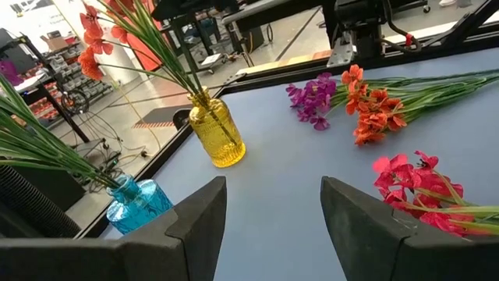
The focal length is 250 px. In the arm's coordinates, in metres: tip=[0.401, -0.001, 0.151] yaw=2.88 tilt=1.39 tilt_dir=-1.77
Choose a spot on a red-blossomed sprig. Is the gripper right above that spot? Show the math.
Red-blossomed sprig: at (465, 225)
Spot straight below the gripper: below the picture
Error right in the picture ≈ 0.122 m
Error up in the picture ≈ 0.050 m
Picture right, in the arm's axes = (cos(yaw), sin(yaw)) = (cos(2.88), sin(2.88)) = (-0.966, 0.259)
Picture up, in the arm's axes = (-sin(yaw), cos(yaw)) = (-0.259, -0.966)
Move = error right × picture right + error up × picture up = 0.122 × (-0.966, 0.259) + 0.050 × (-0.259, -0.966) = (-0.131, -0.017) m
Target = tip + move = (0.401, -0.001) + (-0.131, -0.017) = (0.270, -0.018) m
Distance to move = √((-0.131)² + (-0.017)²) = 0.132 m
Lined up (within 0.02 m)? 0.132 ≥ 0.02, so no
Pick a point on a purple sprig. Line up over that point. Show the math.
Purple sprig: at (310, 97)
Spot straight below the gripper: below the picture
Error right in the picture ≈ 0.061 m
Error up in the picture ≈ 0.351 m
Picture right, in the arm's axes = (cos(yaw), sin(yaw)) = (cos(2.88), sin(2.88)) = (-0.966, 0.259)
Picture up, in the arm's axes = (-sin(yaw), cos(yaw)) = (-0.259, -0.966)
Move = error right × picture right + error up × picture up = 0.061 × (-0.966, 0.259) + 0.351 × (-0.259, -0.966) = (-0.150, -0.323) m
Target = tip + move = (0.401, -0.001) + (-0.150, -0.323) = (0.251, -0.324) m
Distance to move = √((-0.150)² + (-0.323)²) = 0.356 m
Lined up before moving (within 0.02 m)? 0.356 ≥ 0.02, so no
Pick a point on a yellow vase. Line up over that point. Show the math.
Yellow vase: at (210, 118)
Spot straight below the gripper: below the picture
Error right in the picture ≈ -0.097 m
Error up in the picture ≈ 0.261 m
Picture right, in the arm's axes = (cos(yaw), sin(yaw)) = (cos(2.88), sin(2.88)) = (-0.966, 0.259)
Picture up, in the arm's axes = (-sin(yaw), cos(yaw)) = (-0.259, -0.966)
Move = error right × picture right + error up × picture up = -0.097 × (-0.966, 0.259) + 0.261 × (-0.259, -0.966) = (0.026, -0.277) m
Target = tip + move = (0.401, -0.001) + (0.026, -0.277) = (0.427, -0.278) m
Distance to move = √(0.026² + (-0.277)²) = 0.278 m
Lined up before moving (within 0.02 m)? 0.278 ≥ 0.02, so no
